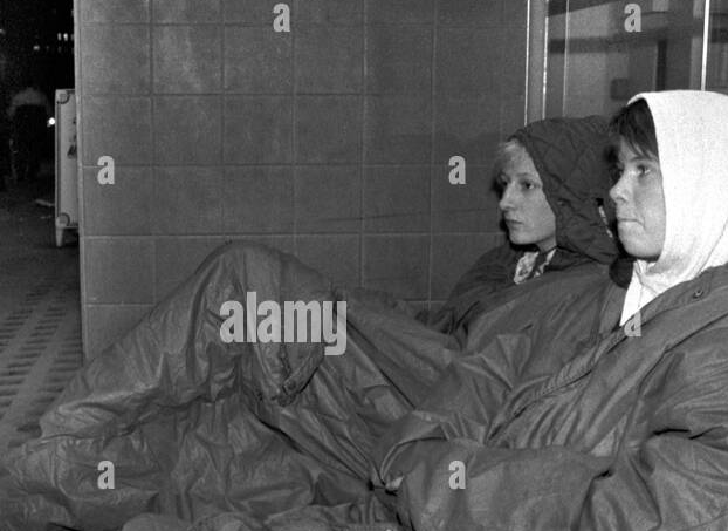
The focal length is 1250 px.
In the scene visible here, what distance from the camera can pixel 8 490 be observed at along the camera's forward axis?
8.28 ft

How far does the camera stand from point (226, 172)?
4.30 m

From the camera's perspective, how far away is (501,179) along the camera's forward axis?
10.5 feet

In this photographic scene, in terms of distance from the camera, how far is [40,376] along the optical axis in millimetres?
5447

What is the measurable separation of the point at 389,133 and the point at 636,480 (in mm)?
2627

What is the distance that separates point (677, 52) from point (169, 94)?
168 cm

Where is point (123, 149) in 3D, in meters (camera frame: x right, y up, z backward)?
(-0.82, 0.39, -4.26)

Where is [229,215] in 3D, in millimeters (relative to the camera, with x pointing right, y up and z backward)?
(-465, 173, -4325)

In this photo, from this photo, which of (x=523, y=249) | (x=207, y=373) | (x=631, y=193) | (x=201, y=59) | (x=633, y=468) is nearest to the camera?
(x=633, y=468)

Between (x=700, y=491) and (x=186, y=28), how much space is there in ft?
9.42

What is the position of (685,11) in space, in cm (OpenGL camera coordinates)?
(86, 67, -348)

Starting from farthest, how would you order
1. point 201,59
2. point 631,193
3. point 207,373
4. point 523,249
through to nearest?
1. point 201,59
2. point 523,249
3. point 207,373
4. point 631,193

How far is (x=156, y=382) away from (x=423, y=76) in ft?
6.71

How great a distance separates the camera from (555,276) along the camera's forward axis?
2.96m

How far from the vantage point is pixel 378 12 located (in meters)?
4.34

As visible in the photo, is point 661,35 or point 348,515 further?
point 661,35

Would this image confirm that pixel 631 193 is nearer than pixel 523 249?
Yes

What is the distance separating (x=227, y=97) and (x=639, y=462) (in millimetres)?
2677

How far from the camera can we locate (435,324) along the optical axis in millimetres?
3377

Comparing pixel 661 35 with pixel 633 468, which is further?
pixel 661 35

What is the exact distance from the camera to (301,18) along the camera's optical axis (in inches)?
169

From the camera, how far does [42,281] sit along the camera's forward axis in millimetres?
8624

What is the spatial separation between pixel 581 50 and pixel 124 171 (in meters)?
1.57
